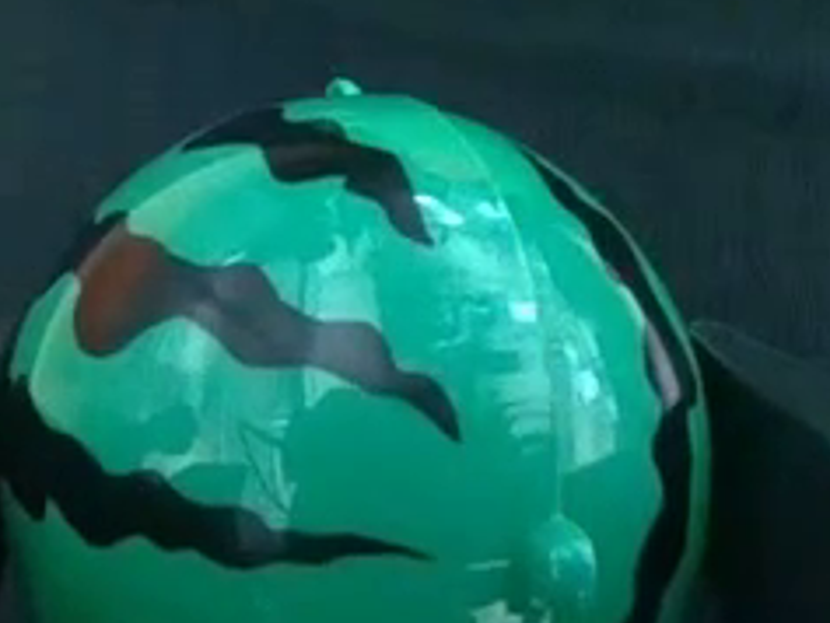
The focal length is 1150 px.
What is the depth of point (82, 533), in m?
0.082
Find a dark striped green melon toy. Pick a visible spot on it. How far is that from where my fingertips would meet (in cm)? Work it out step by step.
Where the fingertips would meet: pixel (373, 372), depth ≈ 10.9 cm
Dark striped green melon toy: pixel (351, 411), depth ≈ 7.8 cm
Ahead = object depth - fingertip depth = 7.8 - 10.9 = -3.1 cm
Right of the fingertips ≈ -0.4 cm
Down from the fingertips ≈ -0.3 cm
Straight-line distance = √(ahead² + right² + down²) = √((-3.1)² + (-0.4)² + (-0.3)²) = 3.1 cm
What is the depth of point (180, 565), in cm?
7.9
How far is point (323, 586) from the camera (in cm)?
7.7
